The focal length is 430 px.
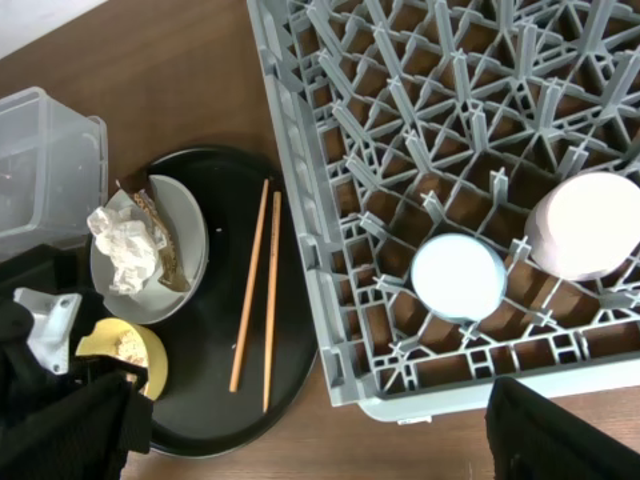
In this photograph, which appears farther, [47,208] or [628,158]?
[47,208]

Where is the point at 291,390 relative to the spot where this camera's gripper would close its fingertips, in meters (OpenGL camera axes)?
(-0.027, -0.121, -0.355)

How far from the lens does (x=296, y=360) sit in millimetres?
457

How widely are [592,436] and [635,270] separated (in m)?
0.349

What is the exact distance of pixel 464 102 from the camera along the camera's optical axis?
417 millimetres

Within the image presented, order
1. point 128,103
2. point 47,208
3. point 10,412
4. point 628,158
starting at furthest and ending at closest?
point 128,103, point 47,208, point 628,158, point 10,412

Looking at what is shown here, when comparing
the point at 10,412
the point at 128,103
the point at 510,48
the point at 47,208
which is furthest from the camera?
the point at 128,103

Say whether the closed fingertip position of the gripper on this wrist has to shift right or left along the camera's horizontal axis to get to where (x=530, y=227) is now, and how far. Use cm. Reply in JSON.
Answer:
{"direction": "right", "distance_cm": 16.1}

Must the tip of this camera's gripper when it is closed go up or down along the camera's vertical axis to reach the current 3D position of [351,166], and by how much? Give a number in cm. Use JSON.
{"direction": "up", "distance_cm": 9.7}

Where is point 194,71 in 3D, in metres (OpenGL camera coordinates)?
(-0.170, 0.228, -0.578)

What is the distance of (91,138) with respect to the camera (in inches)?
23.74

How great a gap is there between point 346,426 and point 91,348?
12.89 inches

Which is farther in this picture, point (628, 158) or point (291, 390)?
point (291, 390)

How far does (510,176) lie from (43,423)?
15.60 inches

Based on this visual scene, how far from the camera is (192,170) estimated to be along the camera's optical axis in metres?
0.547

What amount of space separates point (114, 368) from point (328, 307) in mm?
206

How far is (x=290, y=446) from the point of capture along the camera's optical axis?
449mm

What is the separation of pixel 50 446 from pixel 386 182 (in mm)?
394

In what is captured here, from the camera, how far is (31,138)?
0.654 metres

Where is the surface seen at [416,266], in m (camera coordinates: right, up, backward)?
(0.070, -0.019, -0.318)

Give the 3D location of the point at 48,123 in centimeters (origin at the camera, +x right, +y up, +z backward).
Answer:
(-33.9, 14.6, -52.7)

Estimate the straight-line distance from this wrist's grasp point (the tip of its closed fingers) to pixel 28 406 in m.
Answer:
0.286

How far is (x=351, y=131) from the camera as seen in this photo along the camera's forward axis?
42.2 centimetres

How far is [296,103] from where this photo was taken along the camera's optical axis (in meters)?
0.438

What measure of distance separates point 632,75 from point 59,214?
0.608 m

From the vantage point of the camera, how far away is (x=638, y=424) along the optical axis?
1.135ft

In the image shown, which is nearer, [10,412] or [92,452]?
[92,452]
